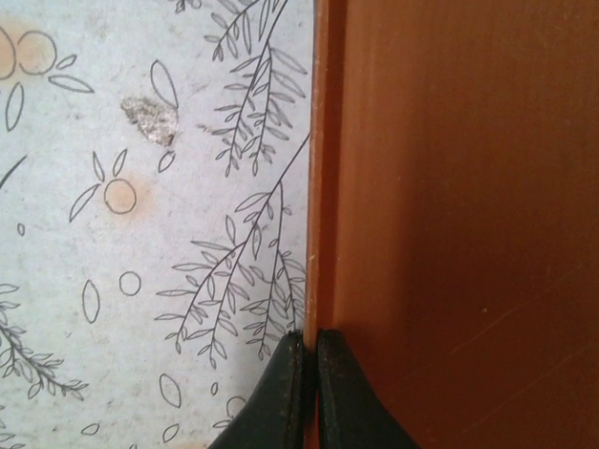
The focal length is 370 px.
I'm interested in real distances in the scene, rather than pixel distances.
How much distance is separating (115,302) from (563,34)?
128 mm

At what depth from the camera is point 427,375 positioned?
0.332 ft

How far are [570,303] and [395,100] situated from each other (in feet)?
0.236

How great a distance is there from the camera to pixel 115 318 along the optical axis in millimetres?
95

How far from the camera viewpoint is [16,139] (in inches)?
3.42

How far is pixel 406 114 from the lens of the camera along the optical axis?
8.8 centimetres

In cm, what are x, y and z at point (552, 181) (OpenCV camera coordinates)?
(6.4, -1.1, 9.3)

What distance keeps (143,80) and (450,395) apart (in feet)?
0.377

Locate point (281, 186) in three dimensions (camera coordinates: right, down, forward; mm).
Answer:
(-5, -9, 94)

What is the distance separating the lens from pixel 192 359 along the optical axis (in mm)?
99

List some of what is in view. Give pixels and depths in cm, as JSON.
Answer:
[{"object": "tray", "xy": [453, 184], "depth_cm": 9.2}]

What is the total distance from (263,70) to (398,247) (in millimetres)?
55

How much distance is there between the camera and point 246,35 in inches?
3.46

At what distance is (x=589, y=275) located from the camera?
98mm

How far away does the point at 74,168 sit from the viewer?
0.089 meters
